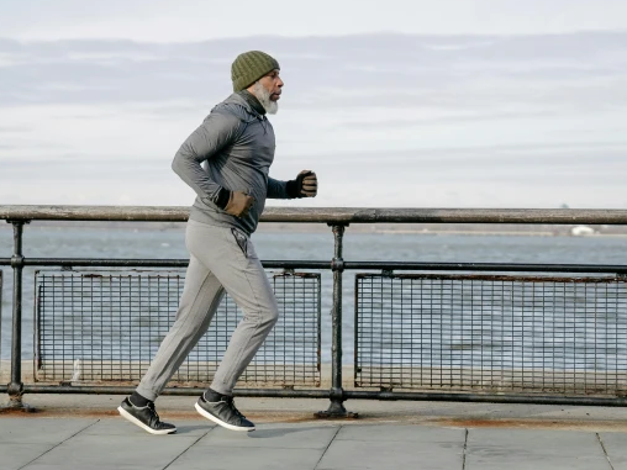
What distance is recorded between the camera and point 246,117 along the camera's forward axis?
21.4ft

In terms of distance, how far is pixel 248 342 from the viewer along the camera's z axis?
21.4 ft

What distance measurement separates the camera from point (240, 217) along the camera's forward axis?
21.4 ft

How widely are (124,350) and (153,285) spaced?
0.44 m

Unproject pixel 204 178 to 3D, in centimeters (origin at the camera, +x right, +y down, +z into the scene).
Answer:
(-56, -29, 633)

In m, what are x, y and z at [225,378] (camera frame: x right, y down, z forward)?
(-0.47, 0.76, 6.58)

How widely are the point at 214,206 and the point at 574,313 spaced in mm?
2233

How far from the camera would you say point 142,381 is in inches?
264

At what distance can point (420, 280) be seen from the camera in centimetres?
733

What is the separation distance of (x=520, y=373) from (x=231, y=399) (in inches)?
70.9

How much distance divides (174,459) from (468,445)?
1511 millimetres

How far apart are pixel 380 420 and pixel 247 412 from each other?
32.5 inches

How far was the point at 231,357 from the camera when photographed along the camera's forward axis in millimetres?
6557

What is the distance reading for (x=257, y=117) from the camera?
6.62 meters

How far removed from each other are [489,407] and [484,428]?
1.06m

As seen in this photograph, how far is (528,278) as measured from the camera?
23.9ft

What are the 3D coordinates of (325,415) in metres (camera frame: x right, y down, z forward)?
(0.07, 1.06, 7.34)

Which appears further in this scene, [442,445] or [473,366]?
[473,366]

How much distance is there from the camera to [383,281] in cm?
738

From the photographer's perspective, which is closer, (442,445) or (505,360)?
(442,445)
